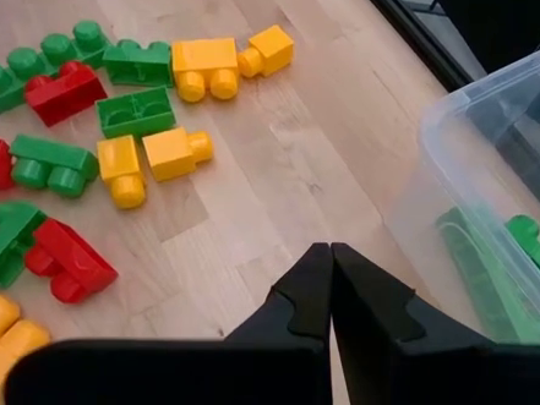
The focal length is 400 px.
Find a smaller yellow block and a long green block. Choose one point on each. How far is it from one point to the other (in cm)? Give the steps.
Smaller yellow block: at (116, 149), depth ≈ 34.0 cm
Long green block: at (56, 165), depth ≈ 33.2 cm
Gap across the image ≈ 5.0 cm
Depth gap = 34.0 - 33.2 = 0.8 cm
Straight-line distance = √(gap across the image² + depth gap²) = √(5.0² + 0.8²) = 5.1 cm
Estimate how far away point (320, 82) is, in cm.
43.4
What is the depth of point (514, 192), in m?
0.392
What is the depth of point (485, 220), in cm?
22.0
